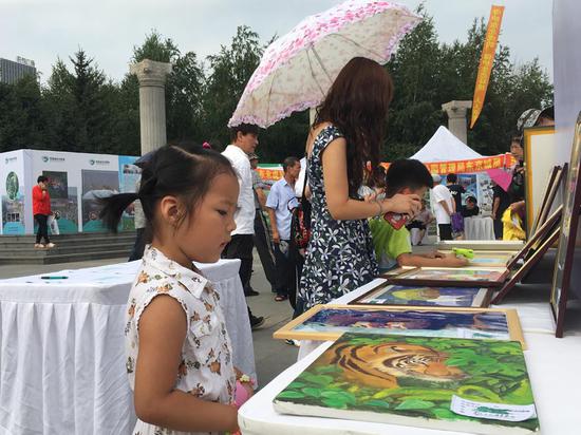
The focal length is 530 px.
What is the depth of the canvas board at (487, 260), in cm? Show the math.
Edge pixels: (467, 258), (510, 258)
Physical size ≈ 18.5 cm
Size in pixels = 510 − 467 = 43 px
Depth = focal length × physical size ÷ size in pixels = 530 × 18.5 ÷ 43 = 228.0 cm
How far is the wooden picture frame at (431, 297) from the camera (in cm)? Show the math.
Edge pixels: (366, 293), (491, 297)
Physical size ≈ 33.9 cm
Size in pixels = √((491 − 366)² + (297 − 293)²) = 125 px
Depth = focal length × physical size ÷ size in pixels = 530 × 33.9 ÷ 125 = 143.7 cm
